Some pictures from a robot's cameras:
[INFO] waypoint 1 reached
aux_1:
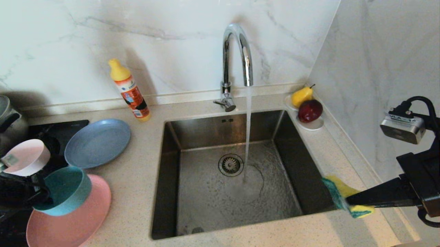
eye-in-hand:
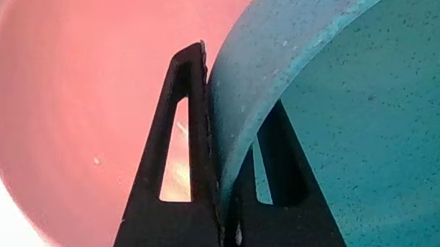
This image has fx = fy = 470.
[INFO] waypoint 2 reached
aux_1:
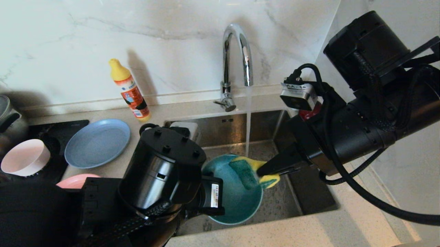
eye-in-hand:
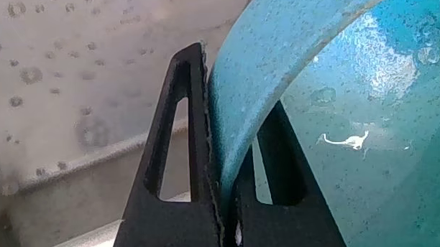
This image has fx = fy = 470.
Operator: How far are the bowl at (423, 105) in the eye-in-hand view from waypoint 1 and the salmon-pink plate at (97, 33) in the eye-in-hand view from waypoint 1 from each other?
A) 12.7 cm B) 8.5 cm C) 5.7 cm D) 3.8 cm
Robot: A
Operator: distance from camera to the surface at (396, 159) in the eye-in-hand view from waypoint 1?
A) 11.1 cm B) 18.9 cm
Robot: B
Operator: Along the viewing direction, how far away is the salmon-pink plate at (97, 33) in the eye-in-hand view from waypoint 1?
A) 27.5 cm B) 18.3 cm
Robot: B
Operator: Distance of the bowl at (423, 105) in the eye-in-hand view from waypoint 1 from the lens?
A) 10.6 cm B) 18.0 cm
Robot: B
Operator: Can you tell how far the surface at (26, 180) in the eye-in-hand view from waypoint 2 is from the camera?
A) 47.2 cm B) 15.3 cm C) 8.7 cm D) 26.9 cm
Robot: A
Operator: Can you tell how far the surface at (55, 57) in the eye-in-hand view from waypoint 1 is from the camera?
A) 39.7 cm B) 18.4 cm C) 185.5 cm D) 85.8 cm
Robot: B
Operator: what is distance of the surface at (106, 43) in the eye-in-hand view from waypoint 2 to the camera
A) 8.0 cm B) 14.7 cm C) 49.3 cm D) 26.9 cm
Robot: C
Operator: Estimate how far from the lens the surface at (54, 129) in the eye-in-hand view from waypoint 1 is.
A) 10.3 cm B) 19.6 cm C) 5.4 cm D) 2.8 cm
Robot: B
